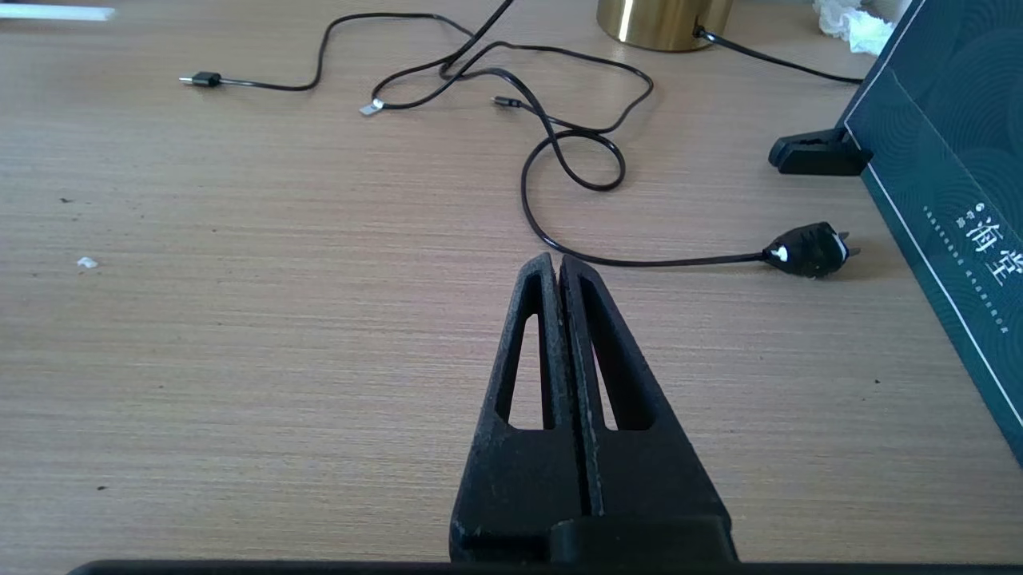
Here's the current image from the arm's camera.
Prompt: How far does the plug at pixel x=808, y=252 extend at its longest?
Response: I'd put the plug at pixel x=808, y=252 at 1.8 in.

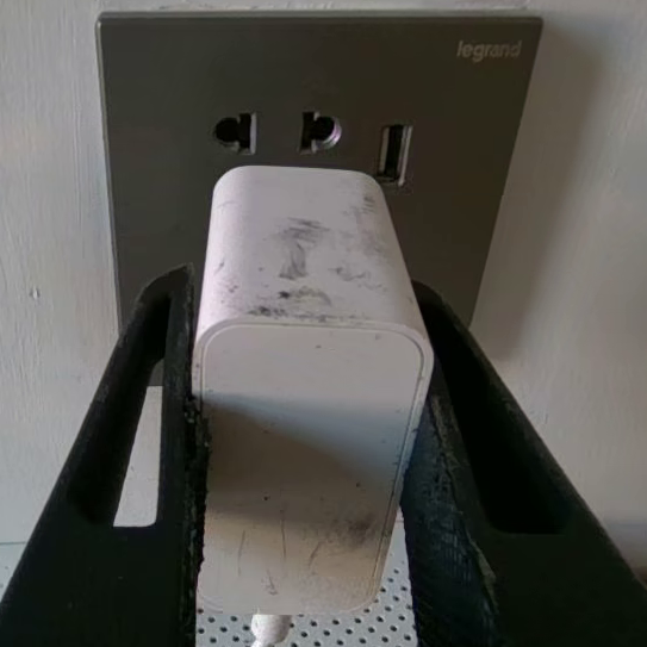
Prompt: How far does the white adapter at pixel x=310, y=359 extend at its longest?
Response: I'd put the white adapter at pixel x=310, y=359 at 2.7 in.

